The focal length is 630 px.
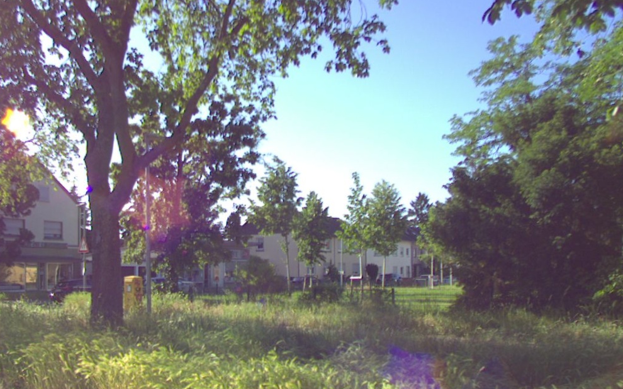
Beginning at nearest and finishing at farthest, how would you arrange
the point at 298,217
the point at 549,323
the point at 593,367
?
the point at 593,367, the point at 549,323, the point at 298,217

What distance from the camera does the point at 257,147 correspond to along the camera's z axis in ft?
71.3

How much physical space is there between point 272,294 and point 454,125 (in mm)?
16532

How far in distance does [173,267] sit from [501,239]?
11.0 metres

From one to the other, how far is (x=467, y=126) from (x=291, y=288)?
16004 millimetres

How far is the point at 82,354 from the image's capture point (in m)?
6.96

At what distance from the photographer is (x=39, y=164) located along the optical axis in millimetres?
16212

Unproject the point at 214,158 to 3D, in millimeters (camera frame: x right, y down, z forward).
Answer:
(-3472, -1251, 22347)

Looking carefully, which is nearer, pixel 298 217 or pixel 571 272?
pixel 571 272

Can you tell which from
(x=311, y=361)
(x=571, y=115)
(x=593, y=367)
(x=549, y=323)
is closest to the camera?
(x=593, y=367)

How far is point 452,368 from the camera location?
6515mm

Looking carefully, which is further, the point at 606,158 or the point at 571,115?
the point at 571,115

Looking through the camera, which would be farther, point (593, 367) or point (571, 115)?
point (571, 115)

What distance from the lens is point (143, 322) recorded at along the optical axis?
11056 millimetres

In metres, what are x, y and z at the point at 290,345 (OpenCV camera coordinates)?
(-0.30, 2.05, 8.66)

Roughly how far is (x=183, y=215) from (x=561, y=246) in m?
11.6

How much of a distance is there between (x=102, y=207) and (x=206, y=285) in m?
48.0

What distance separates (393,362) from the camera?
6.75 m

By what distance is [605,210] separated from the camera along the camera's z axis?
15.4 meters

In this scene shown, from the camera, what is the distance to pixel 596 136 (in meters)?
16.2

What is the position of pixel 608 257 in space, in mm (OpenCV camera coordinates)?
(6689, 1465, 15745)

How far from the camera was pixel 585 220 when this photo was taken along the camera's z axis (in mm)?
15885

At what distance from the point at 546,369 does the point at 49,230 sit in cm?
4501
